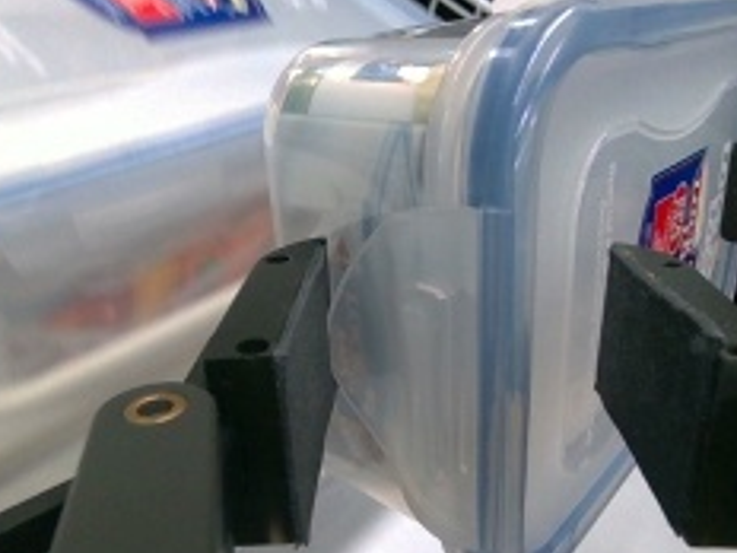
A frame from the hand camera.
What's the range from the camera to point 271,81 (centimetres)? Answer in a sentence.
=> Point 271,81 has a depth from the camera of 18.7 cm.
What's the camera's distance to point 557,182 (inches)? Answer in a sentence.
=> Measured from the camera, point 557,182 is 4.0 in away.
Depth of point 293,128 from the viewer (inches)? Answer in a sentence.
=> The distance between the lens and point 293,128 is 4.9 in.
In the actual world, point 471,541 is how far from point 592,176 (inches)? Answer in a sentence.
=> Point 471,541 and point 592,176 sit about 2.6 in from each other.
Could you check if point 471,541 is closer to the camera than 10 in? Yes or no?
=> Yes
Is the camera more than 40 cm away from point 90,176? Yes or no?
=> No
